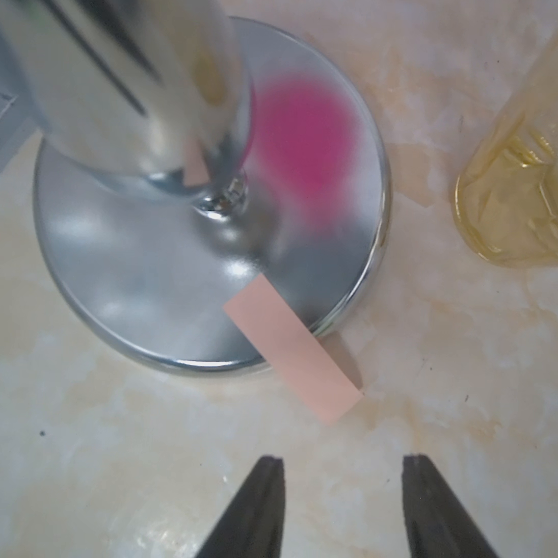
Q1. lateral offset of the peach sticky note near [292, 351] from the end effector's fingertips. Use a full sentence.
A1. Lining my fingers up with the peach sticky note near [292, 351] takes a sideways move of 1.5 centimeters to the left.

Q2. For this image, determine the depth of the peach sticky note near [292, 351]. Use a full sentence.
A2. The peach sticky note near [292, 351] appears at a camera distance of 14.0 centimeters.

